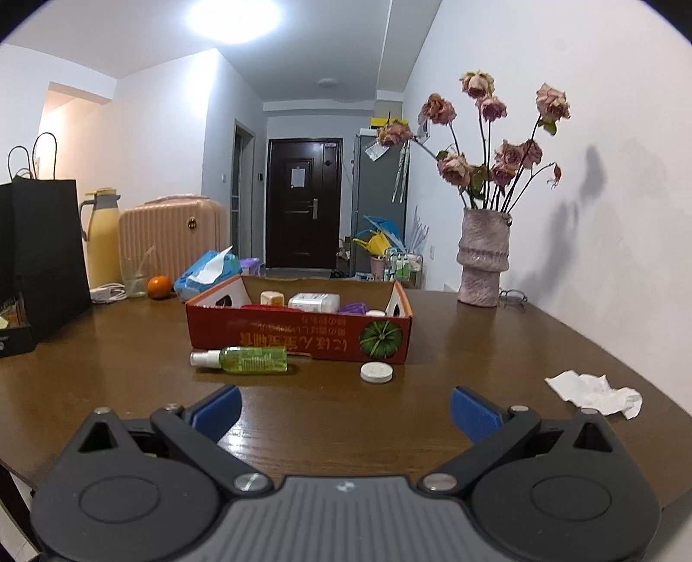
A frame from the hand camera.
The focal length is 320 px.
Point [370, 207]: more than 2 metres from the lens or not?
yes
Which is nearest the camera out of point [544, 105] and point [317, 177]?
point [544, 105]
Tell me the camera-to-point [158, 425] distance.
0.07 metres
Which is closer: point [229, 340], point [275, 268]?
point [229, 340]
